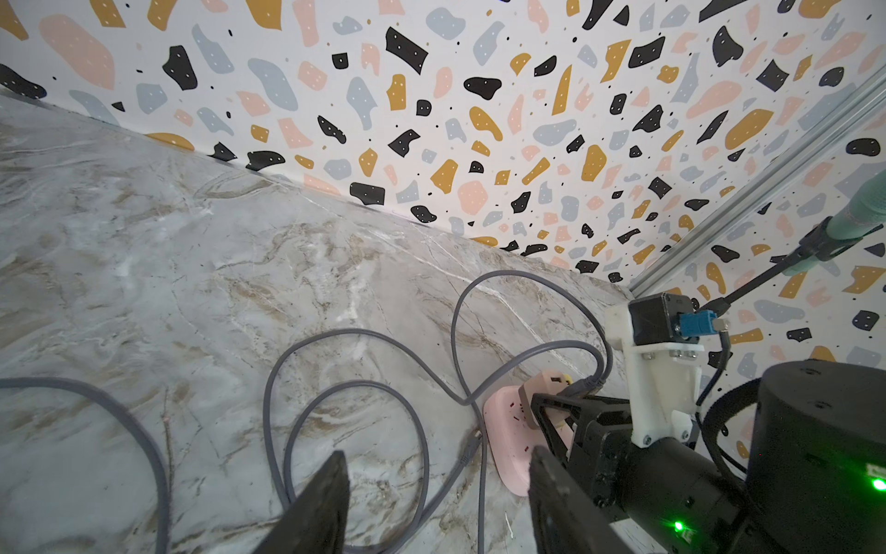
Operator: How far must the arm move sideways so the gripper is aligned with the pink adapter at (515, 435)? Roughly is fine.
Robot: 3 inches to the right
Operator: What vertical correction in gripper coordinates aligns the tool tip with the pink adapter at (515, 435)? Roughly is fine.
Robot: 7 inches down
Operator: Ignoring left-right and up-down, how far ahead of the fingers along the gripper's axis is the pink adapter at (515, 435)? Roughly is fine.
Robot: 6 inches
